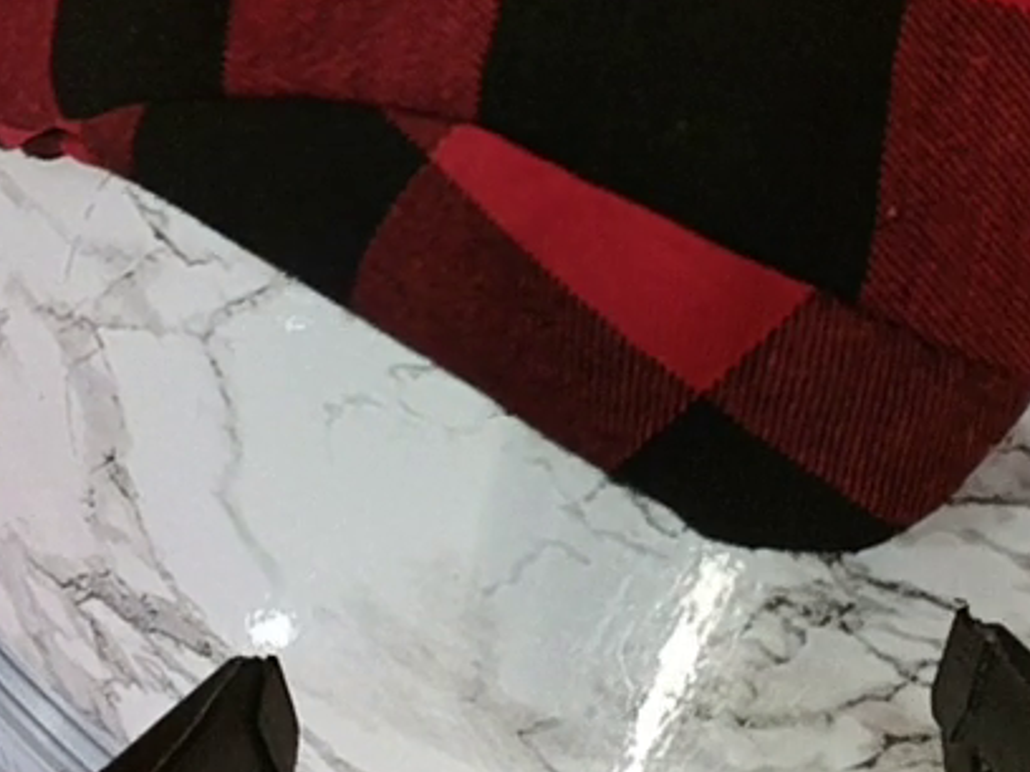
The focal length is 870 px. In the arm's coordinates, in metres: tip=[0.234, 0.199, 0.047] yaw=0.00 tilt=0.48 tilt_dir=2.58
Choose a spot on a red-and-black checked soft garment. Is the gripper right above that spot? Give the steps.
Red-and-black checked soft garment: at (713, 49)
Spot straight below the gripper: (696, 557)
Error right in the image ≈ 0.010 m
Error up in the image ≈ 0.073 m
Image right, in the arm's axes = (cos(yaw), sin(yaw)) = (cos(0.00), sin(0.00)) = (1.000, 0.000)
Image up, in the arm's axes = (-sin(yaw), cos(yaw)) = (0.000, 1.000)
Move = error right · image right + error up · image up = 0.010 · (1.000, 0.000) + 0.073 · (0.000, 1.000) = (0.010, 0.073) m
New position = tip + move = (0.234, 0.199) + (0.010, 0.073) = (0.244, 0.272) m
Length of the move = √(0.010² + 0.073²) = 0.074 m
Lined up (within 0.02 m)? 0.074 ≥ 0.02, so no
